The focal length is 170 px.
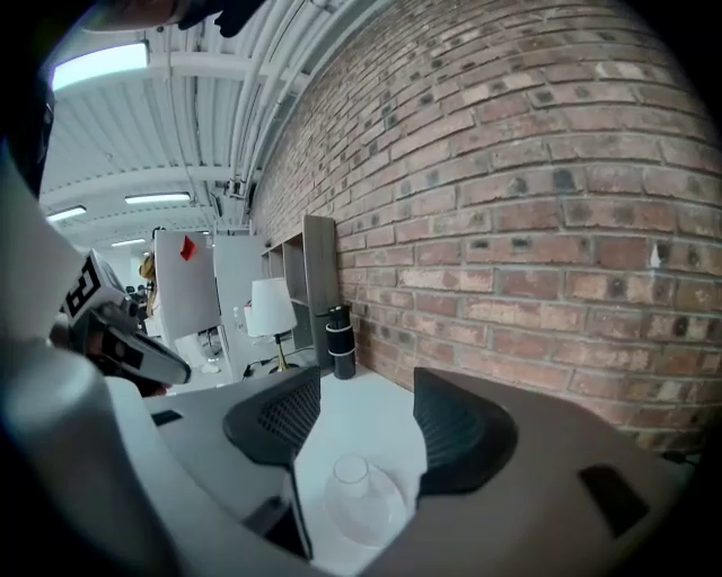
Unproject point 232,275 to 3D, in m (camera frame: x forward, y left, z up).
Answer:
(1.353, 1.213, 0.104)

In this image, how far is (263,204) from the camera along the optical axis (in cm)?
187.4

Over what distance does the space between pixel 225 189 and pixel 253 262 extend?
7.878 ft

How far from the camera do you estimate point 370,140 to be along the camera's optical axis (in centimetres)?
45.5

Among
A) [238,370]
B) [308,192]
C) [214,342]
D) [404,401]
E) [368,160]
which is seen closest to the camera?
[404,401]

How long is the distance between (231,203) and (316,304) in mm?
3619

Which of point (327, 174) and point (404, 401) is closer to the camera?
point (404, 401)

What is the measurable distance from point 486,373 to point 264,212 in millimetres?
2396

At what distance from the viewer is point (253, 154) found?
56.15 inches

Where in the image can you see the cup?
(351, 471)

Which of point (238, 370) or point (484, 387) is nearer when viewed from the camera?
point (484, 387)

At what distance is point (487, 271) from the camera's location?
0.28 meters

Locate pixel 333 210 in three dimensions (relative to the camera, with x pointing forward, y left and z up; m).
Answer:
(0.661, 0.124, 0.317)

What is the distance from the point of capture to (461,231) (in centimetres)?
31.2

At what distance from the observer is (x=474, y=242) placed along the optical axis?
0.30 m

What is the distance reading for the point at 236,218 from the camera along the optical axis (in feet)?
10.64

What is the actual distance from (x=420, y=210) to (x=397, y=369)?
46.0cm

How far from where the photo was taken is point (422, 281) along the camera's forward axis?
400 mm
